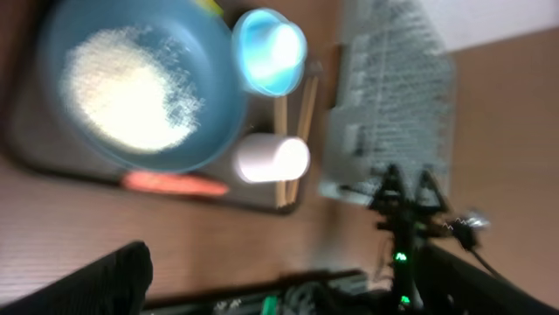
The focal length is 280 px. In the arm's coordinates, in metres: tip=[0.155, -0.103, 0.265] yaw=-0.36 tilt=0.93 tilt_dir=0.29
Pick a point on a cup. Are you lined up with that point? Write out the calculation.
Cup: pixel (272, 156)
Going straight down, the gripper lands at: (79, 197)
Error right in the image: about 0.197 m
Error up in the image: about 0.050 m
Image right, in the arm's axes = (cos(yaw), sin(yaw)) = (cos(-0.36), sin(-0.36)) = (0.936, -0.352)
Image up, in the arm's axes = (-sin(yaw), cos(yaw)) = (0.352, 0.936)
Move = error right * image right + error up * image up = 0.197 * (0.936, -0.352) + 0.050 * (0.352, 0.936) = (0.202, -0.023) m
New position = tip + move = (0.155, -0.103) + (0.202, -0.023) = (0.357, -0.126) m
Length of the move = sqrt(0.202^2 + (-0.023)^2) = 0.203 m
Lined up (within 0.02 m)? 0.203 >= 0.02, so no
